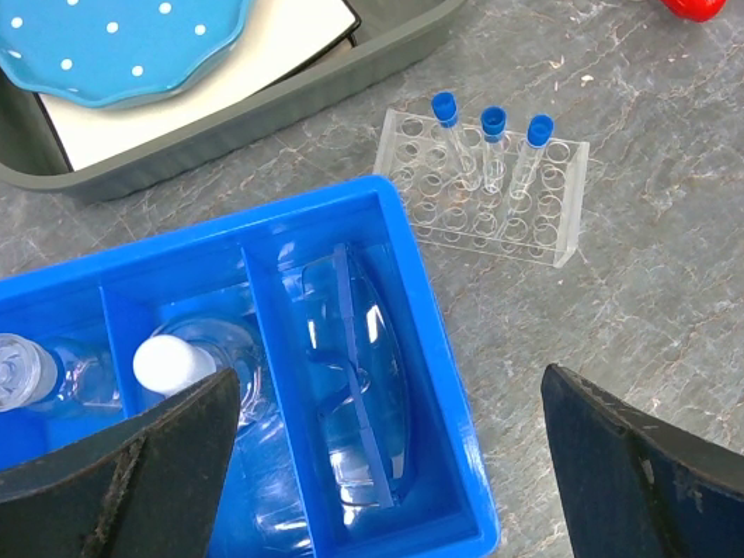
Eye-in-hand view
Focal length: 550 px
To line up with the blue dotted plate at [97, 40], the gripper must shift left.
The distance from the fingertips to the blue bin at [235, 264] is 8.2 in.
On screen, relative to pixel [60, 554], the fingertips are higher.
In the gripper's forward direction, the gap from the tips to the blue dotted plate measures 11.2 in.
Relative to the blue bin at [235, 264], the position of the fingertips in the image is lower.
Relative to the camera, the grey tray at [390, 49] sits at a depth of 13.5 in.
